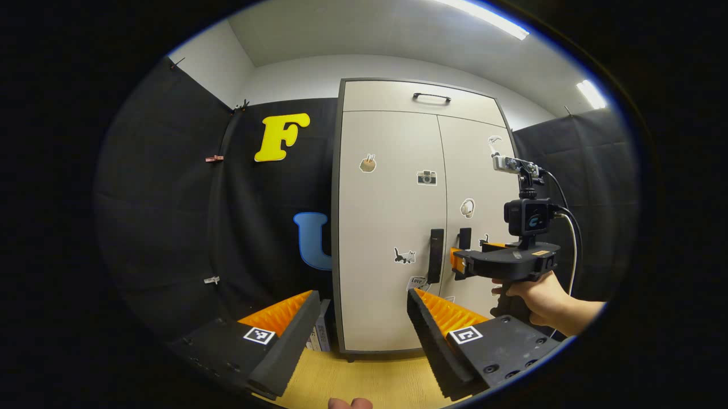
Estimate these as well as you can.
Operator: Tell me whether the point at 302,336 is closer to the camera than the sticker located at 416,281.
Robot: Yes
Operator: Quick one: the point at 266,138 nearer the lens than the point at 424,129?
Robot: No
Operator: Is the point at 399,219 nearer than 70 centimeters to the camera or not?
Robot: Yes
Operator: Am I right that the point at 279,87 is closer to the camera than the point at 392,121, or not?
Robot: No
